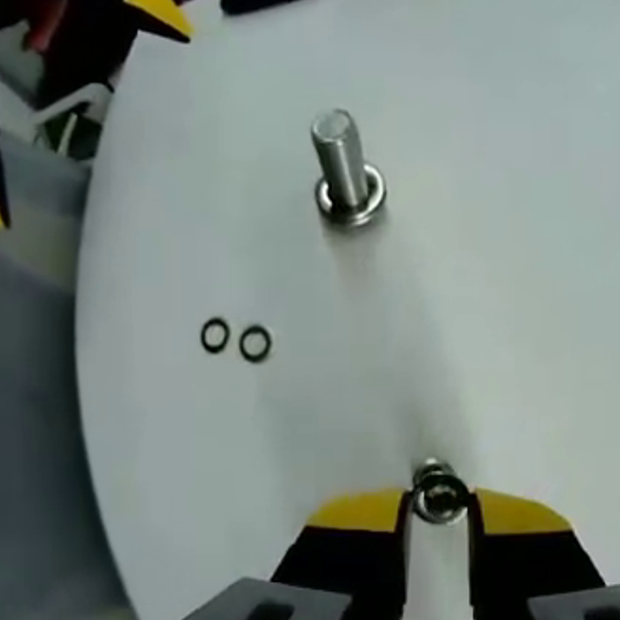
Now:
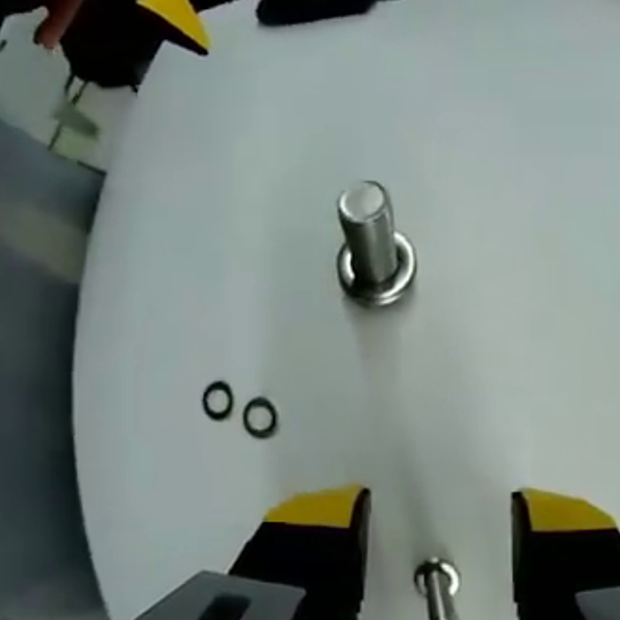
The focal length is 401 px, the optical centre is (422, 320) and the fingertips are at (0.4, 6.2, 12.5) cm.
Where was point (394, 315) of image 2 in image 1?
[370, 236]
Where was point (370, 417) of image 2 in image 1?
[355, 334]
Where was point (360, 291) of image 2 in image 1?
[337, 216]
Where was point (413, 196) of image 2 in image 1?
[381, 137]
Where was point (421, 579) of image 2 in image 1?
[420, 495]
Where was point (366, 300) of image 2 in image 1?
[343, 223]
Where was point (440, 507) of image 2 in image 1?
[429, 414]
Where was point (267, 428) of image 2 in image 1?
[262, 353]
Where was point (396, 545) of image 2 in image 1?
[393, 454]
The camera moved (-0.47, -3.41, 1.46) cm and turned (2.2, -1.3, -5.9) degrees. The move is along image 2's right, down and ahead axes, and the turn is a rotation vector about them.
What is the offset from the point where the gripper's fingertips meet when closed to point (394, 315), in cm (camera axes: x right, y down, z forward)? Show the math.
In image 1: (370, 236)
Lens distortion: small
Corrected for the turn = (370, 236) rotated by (-2.2, 1.3, 5.9) degrees = (388, 248)
Disparity in y = 248 - 315 = -67 px
Pixels from centre = 248 - 320 = -72 px
Depth = (focal length * move down - pixels from centre * move ahead) / disparity = (401 * (-3.41) - (-72) * 1.46) / (-67) = (-1367.41 - (-105.12)) / (-67) = -1262.29 / (-67) = 18.8 cm
Right of the camera = (x - centre x) * depth / focal length = (394 - 422) * 18.8 / 401 = -1.3 cm
Down from the camera = (y - centre y) * depth / focal length = (315 - 320) * 18.8 / 401 = -0.2 cm
From the fingertips = (right, down, depth) - fingertips = (-1.3, -0.2, 18.8) - (0.4, 6.2, 12.5) = (-1.7, -6.4, 6.3) cm
Is that point where the fingertips would close? no
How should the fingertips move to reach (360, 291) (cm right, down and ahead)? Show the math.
In image 1: (337, 216)
Lens distortion: small
Corrected for the turn = (337, 216) rotated by (-2.2, 1.3, 5.9) degrees = (357, 225)
Disparity in y = 225 - 291 = -66 px
Pixels from centre = 225 - 320 = -95 px
Depth = (focal length * move down - pixels from centre * move ahead) / disparity = (401 * (-3.41) - (-95) * 1.46) / (-66) = (-1367.41 - (-138.7)) / (-66) = -1228.71 / (-66) = 18.6 cm
Right of the camera = (x - centre x) * depth / focal length = (360 - 422) * 18.6 / 401 = -2.9 cm
Down from the camera = (y - centre y) * depth / focal length = (291 - 320) * 18.6 / 401 = -1.3 cm
From the fingertips = (right, down, depth) - fingertips = (-2.9, -1.3, 18.6) - (0.4, 6.2, 12.5) = (-3.3, -7.5, 6.1) cm
Is that point where the fingertips would close? no
